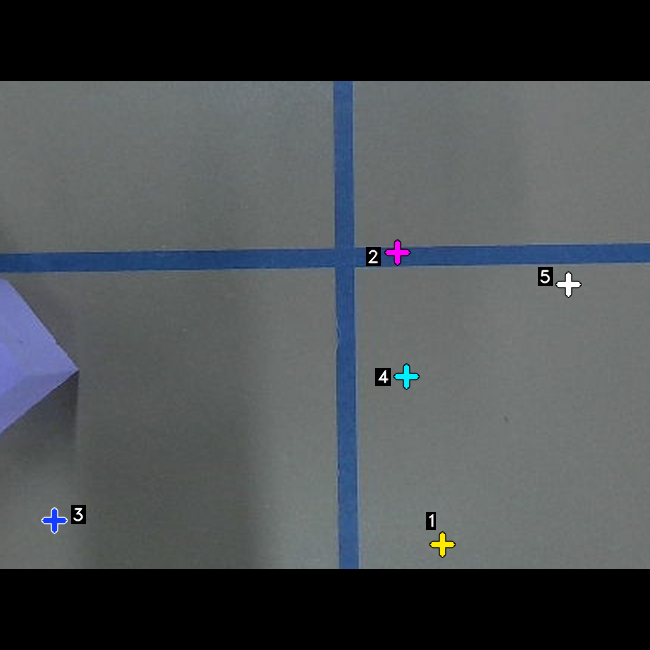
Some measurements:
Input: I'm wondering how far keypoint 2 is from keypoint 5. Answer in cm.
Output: ~9.0 cm
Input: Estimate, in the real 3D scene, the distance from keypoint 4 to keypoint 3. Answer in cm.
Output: ~19.3 cm
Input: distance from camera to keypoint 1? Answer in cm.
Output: ~35.8 cm
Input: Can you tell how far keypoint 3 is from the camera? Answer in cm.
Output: ~35.9 cm
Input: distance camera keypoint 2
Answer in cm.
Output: ~35.7 cm
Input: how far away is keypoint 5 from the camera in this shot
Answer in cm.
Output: ~35.6 cm
